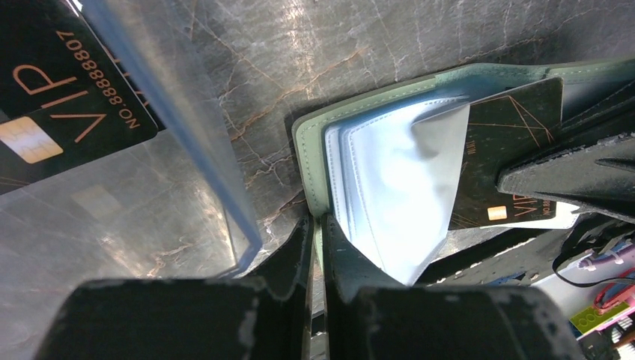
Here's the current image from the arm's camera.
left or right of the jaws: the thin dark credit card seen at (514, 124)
right
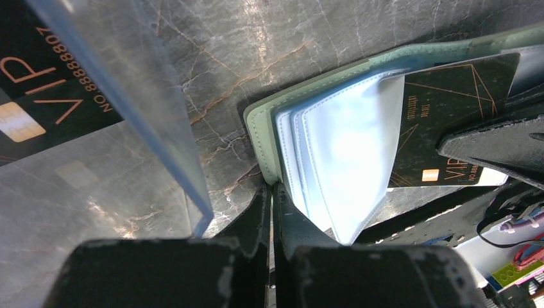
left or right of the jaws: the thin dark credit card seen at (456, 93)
right
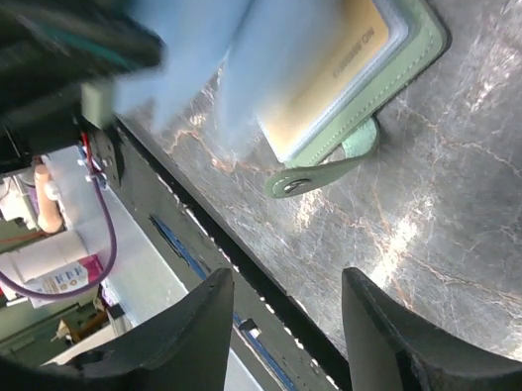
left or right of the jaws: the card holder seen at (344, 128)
right
